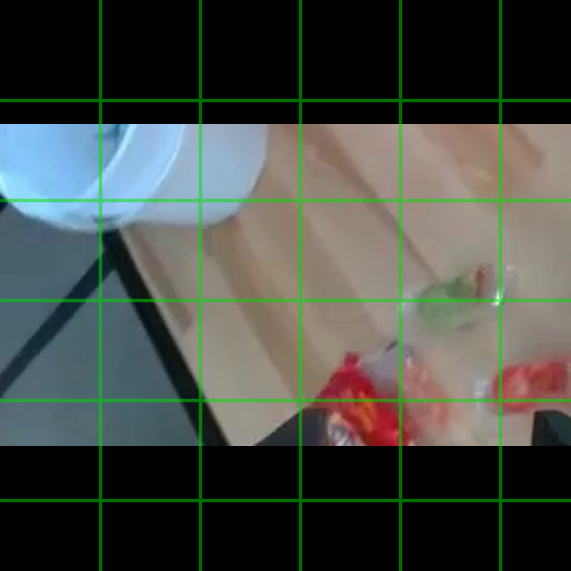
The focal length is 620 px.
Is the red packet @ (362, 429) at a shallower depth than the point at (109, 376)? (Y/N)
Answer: Y
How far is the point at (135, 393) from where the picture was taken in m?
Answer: 1.759 m
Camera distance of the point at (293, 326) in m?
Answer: 0.405 m
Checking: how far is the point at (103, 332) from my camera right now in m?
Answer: 1.880 m
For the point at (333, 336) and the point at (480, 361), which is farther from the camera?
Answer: the point at (333, 336)
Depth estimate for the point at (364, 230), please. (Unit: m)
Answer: 0.381 m
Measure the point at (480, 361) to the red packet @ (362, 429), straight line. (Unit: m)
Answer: 0.078 m
